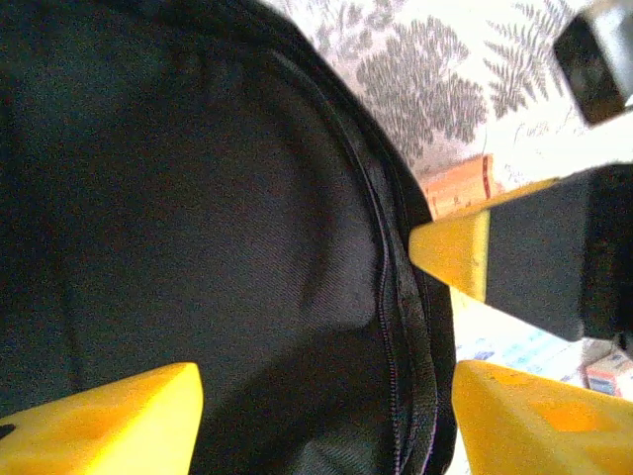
<question>State whether the bag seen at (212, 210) appears left or right of the gripper.</question>
<answer>left</answer>
<question>Along the approach direction, how far must the gripper still advance to reach the bag? In m, please. Number only.</question>
<answer>0.093</answer>
